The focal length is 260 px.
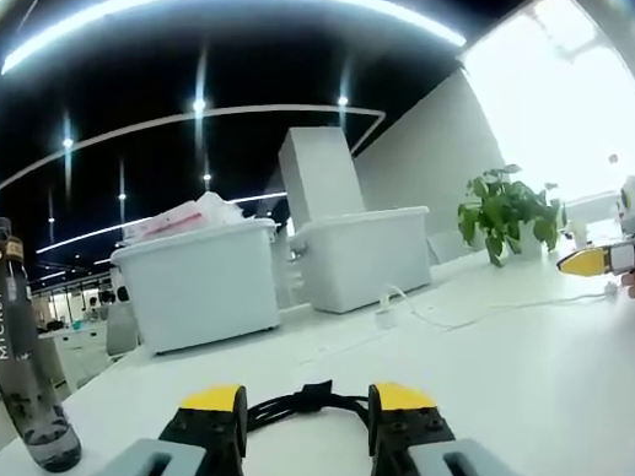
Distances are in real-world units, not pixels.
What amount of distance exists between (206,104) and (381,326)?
3.052m

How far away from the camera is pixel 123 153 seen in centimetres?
271.5

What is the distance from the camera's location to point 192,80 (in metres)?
2.091

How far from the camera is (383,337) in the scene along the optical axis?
1.250ft

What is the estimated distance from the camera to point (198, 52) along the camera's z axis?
1.770 m

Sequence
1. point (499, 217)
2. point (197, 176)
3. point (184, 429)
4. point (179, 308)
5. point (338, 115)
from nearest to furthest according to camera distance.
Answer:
point (184, 429) < point (179, 308) < point (499, 217) < point (338, 115) < point (197, 176)

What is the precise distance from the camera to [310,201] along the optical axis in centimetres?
293.7

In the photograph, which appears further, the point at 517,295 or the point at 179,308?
the point at 179,308

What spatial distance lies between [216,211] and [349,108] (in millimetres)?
2974

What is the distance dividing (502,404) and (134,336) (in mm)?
1930

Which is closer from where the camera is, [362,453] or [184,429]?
[184,429]

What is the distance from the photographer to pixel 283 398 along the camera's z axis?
0.702ft

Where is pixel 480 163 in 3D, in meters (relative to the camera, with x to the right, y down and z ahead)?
(1.725, -0.822, 2.272)

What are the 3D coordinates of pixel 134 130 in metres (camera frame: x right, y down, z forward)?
(-2.020, -1.266, 2.189)

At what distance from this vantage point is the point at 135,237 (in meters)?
0.599

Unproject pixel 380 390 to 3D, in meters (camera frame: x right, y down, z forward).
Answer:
(0.027, 0.063, 0.092)

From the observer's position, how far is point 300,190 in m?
3.073

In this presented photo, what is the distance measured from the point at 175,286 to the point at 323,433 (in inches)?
19.98

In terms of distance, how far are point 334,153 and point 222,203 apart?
9.168 feet

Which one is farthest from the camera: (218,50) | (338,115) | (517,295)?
(338,115)

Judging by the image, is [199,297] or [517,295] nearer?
[517,295]

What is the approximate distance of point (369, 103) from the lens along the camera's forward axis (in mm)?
3090

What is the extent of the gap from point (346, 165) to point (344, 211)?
641 mm
